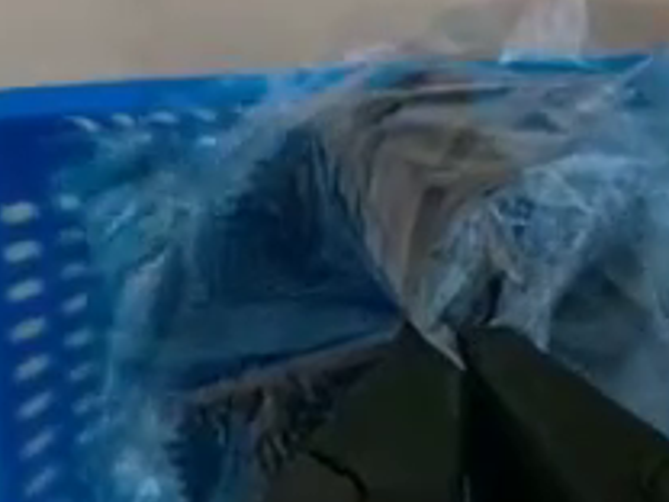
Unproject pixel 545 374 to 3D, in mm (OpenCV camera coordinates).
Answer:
(18, 11, 92)

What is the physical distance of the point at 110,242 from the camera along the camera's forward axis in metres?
0.21

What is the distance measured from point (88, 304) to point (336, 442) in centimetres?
14.6

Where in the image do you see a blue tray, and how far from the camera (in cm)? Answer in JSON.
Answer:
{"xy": [40, 323], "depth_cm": 20.3}

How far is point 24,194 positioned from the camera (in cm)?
19.6

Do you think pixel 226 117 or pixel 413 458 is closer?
pixel 413 458

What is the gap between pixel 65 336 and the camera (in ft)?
0.69

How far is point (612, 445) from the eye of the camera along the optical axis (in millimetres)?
77

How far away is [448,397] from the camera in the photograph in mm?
87

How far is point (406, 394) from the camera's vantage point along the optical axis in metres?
0.09

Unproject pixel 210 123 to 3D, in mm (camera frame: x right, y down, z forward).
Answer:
(-22, -23, 188)

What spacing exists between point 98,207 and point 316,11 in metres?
0.07

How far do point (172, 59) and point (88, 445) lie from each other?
8.4 centimetres

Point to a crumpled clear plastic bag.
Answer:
(422, 194)

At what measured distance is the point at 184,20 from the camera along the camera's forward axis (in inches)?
9.09

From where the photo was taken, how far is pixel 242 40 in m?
0.23

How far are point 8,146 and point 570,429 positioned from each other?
13.7cm
